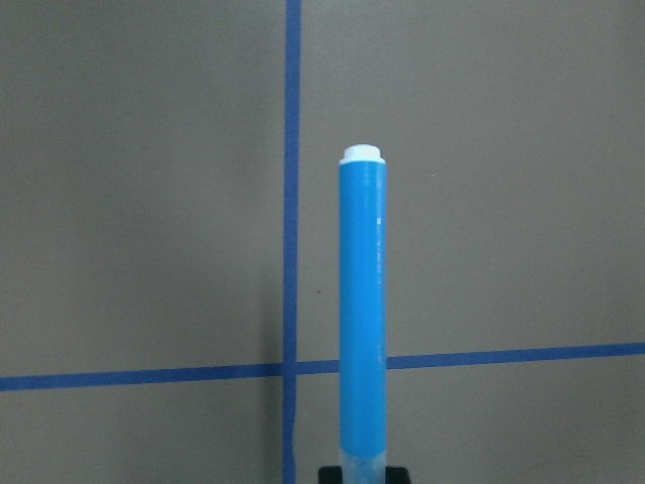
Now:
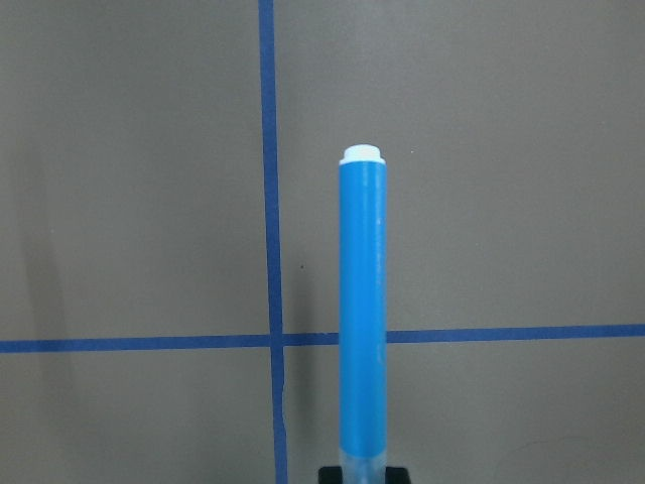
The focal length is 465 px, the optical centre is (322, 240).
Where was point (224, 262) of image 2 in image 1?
[236, 289]
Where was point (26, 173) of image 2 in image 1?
out of view
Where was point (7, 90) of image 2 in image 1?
out of view
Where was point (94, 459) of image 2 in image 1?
out of view
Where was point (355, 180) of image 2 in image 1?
moved
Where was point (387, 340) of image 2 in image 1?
[401, 365]
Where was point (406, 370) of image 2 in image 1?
[420, 396]
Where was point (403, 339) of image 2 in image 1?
[417, 364]
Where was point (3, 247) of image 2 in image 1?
out of view
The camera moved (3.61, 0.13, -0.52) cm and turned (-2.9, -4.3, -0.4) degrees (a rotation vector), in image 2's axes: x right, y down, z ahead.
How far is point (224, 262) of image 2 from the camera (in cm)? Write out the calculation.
Match in image 1: (236, 289)
Lens distortion: small
Corrected for the turn = (236, 289) rotated by (2.9, 4.3, 0.4) degrees = (272, 264)
Disparity in x = 272 - 224 = 48 px
Pixels from centre = 272 - 322 = -50 px
Depth = (focal length * move right - pixels from centre * move ahead) / disparity = (465 * 3.61 - (-50) * (-0.52)) / 48 = (1678.65 - 26) / 48 = 1652.65 / 48 = 34.4 cm
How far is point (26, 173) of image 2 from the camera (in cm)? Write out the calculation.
Match in image 1: out of view, so can't triangulate
Depth ~ 33.3 cm
